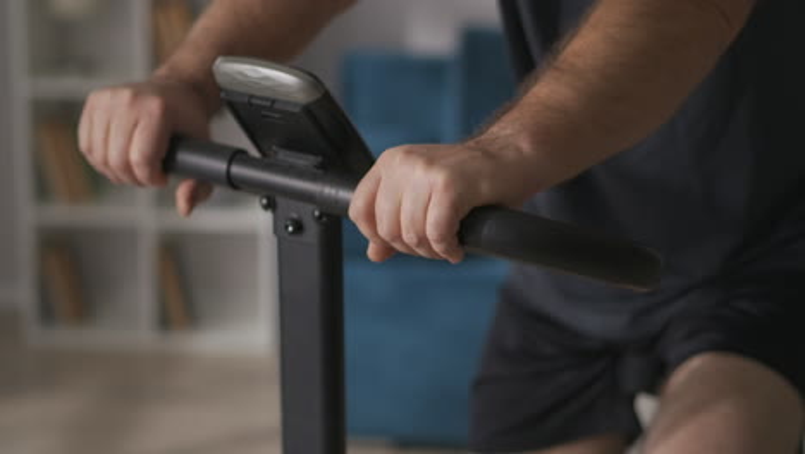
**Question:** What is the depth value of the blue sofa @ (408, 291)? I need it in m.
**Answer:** I'd estimate 4.110 meters.

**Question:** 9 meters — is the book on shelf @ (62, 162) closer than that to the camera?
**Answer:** Yes.

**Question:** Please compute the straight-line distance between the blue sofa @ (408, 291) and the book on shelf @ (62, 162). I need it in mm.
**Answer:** Straight line: 1165 millimeters.

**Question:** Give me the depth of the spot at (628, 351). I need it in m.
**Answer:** The spot at (628, 351) sits about 2.519 meters away.

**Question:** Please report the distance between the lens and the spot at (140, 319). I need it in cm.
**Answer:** Looks like 491.9 centimeters.

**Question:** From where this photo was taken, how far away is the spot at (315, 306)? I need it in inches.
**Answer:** The spot at (315, 306) sits about 86.7 inches away.

